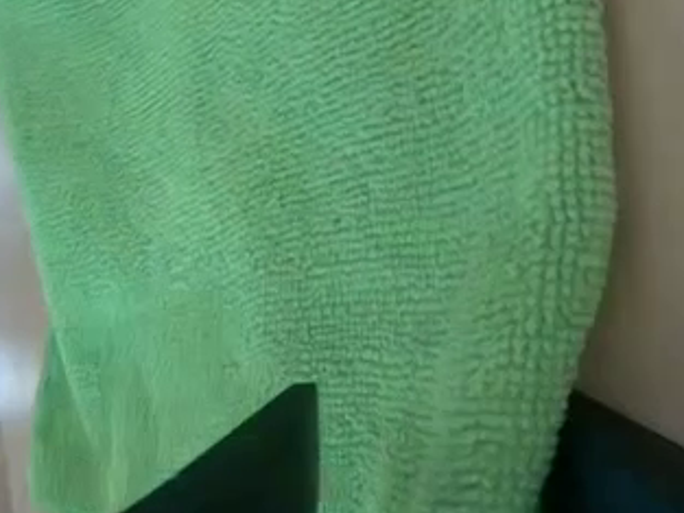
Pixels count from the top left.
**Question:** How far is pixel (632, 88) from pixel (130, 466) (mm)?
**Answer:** Measured in 3D, the distance from pixel (632, 88) to pixel (130, 466) is 152 mm.

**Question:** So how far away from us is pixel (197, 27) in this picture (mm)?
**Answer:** The camera sees pixel (197, 27) at a depth of 159 mm.

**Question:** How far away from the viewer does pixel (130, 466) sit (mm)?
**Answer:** In this image, the depth of pixel (130, 466) is roughly 182 mm.

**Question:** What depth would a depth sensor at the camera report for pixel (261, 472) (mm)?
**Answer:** Pixel (261, 472) appears at a camera distance of 73 mm.

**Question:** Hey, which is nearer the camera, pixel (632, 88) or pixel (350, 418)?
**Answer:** Between pixel (350, 418) and pixel (632, 88), the nearer to the camera turns out to be pixel (632, 88).

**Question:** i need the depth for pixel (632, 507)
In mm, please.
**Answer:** Pixel (632, 507) is at a depth of 75 mm.

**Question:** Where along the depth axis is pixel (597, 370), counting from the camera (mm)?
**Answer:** Along the camera's viewing axis, pixel (597, 370) is 86 mm out.

